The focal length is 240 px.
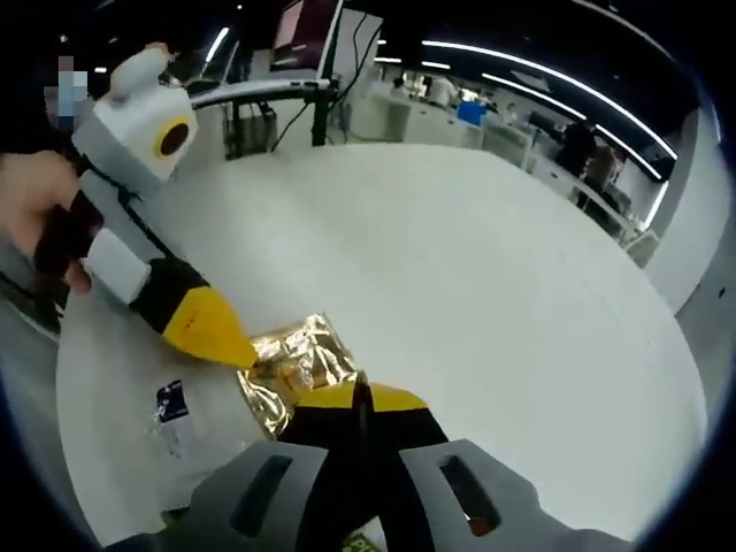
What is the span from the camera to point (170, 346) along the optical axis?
0.384ft

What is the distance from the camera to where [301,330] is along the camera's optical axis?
14.7 cm

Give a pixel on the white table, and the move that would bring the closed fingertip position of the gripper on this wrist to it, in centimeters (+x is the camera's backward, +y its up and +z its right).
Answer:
(483,265), offset (-9.9, 6.8, 11.0)

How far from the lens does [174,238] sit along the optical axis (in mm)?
188

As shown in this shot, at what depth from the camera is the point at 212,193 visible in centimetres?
25.4

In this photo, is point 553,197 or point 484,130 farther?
point 484,130

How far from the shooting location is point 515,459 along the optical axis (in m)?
0.10

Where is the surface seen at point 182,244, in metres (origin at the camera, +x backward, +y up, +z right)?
(-0.184, 0.031, -0.172)

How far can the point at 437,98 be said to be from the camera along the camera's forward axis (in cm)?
310.8

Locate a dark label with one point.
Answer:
(170, 409)

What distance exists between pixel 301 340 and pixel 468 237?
215 mm

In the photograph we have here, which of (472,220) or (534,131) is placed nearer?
(472,220)

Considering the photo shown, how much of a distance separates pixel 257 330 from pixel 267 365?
0.03 metres

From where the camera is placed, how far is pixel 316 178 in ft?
1.02

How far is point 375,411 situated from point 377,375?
52 mm

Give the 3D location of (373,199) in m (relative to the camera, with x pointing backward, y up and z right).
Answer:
(-0.287, 0.094, 0.011)

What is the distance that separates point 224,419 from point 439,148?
0.72 m

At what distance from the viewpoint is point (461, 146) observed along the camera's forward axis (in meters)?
1.95

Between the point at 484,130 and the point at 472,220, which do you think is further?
the point at 484,130

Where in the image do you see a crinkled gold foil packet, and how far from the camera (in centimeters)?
[294, 359], 13.2 centimeters

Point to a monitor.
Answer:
(301,29)
